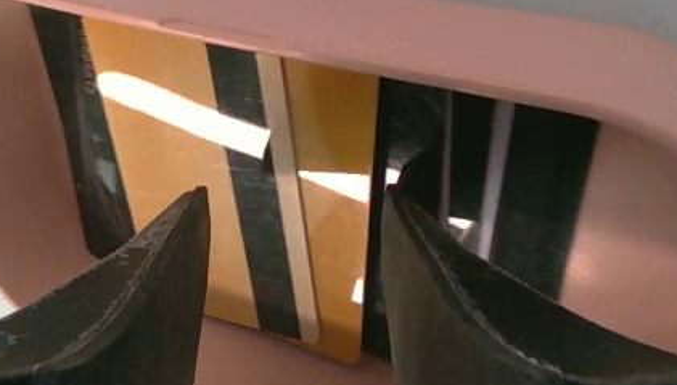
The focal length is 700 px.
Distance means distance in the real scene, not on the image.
Let me check the distance from the point at x=134, y=66 to the point at x=21, y=253. -> It comes to 7.2 centimeters.
I'd like the distance from the camera to the point at x=21, y=253. -> About 19.5 centimeters.
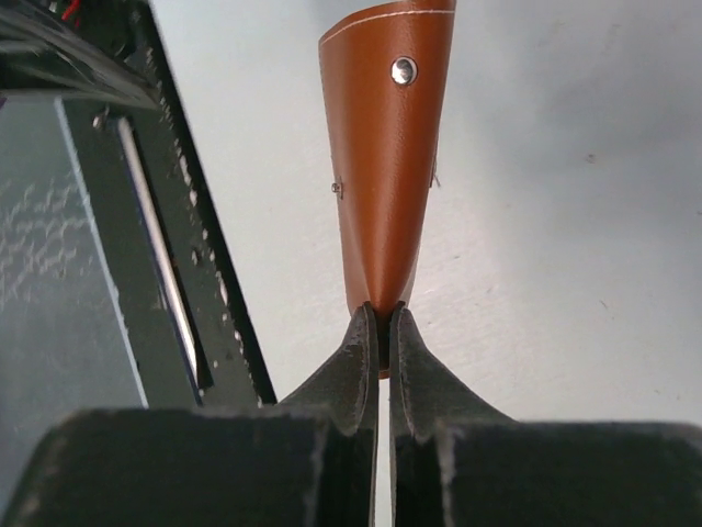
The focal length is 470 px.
Let me check the distance from the point at x=655, y=87 to the point at x=524, y=53. -> It comes to 6.6 centimeters.
I'd like the distance from the camera to the point at x=524, y=53. -> About 24.1 centimeters.
